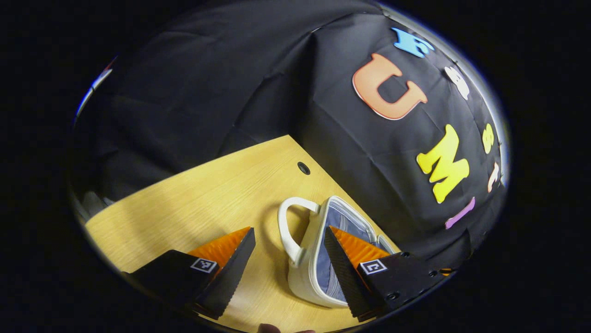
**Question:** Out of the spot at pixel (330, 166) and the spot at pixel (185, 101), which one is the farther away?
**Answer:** the spot at pixel (330, 166)

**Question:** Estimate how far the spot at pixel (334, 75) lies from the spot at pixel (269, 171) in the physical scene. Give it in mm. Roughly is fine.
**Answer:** about 483 mm

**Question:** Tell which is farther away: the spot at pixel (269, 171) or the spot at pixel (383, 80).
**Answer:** the spot at pixel (383, 80)

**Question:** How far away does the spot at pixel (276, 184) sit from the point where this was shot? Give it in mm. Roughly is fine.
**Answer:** about 304 mm

